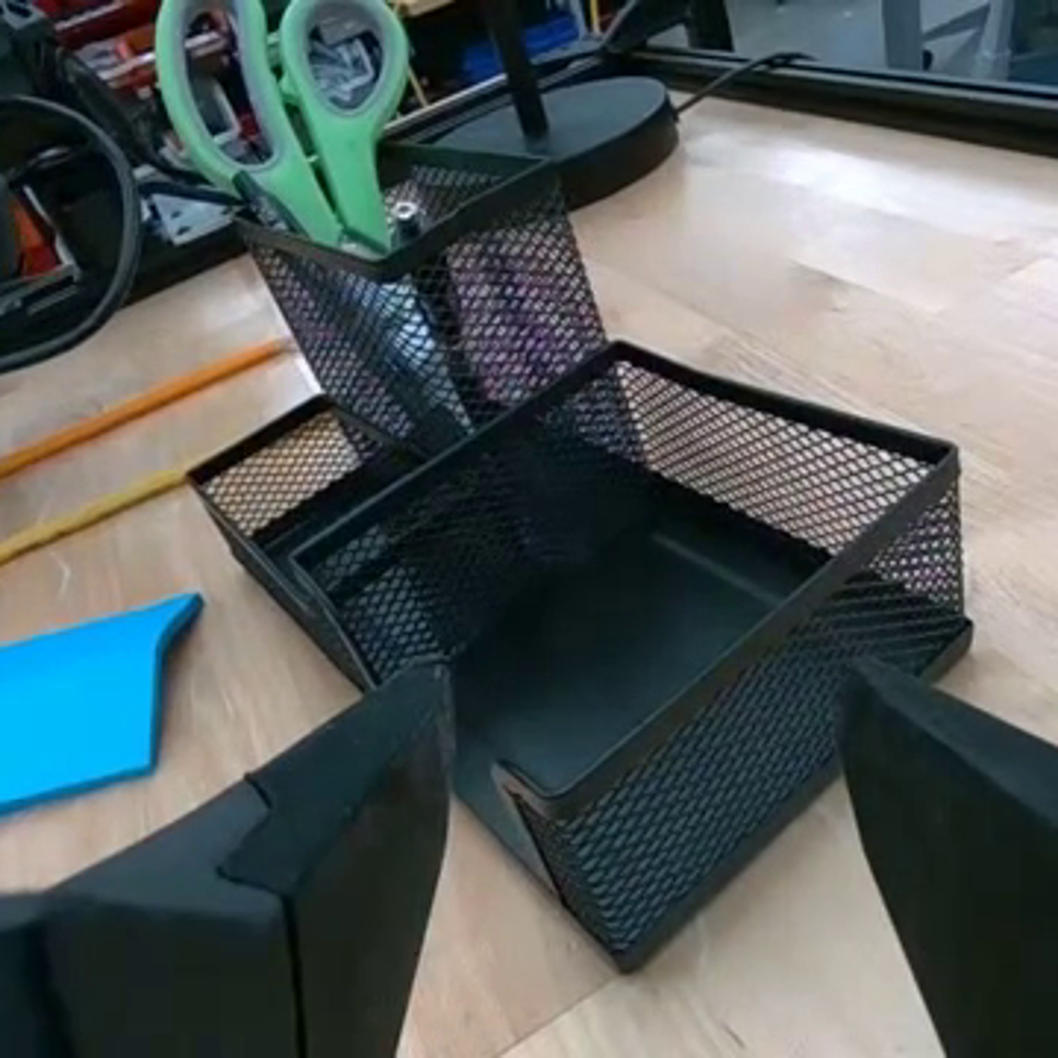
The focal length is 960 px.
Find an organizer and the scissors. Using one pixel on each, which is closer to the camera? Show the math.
Organizer: at (448, 324), depth: about 23.0 cm
Scissors: at (336, 210), depth: about 28.4 cm
Compare the depths: 23.0 < 28.4
Closer to the camera: organizer
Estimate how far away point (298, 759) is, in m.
0.078
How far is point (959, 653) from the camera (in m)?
0.204
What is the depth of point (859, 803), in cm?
9.9
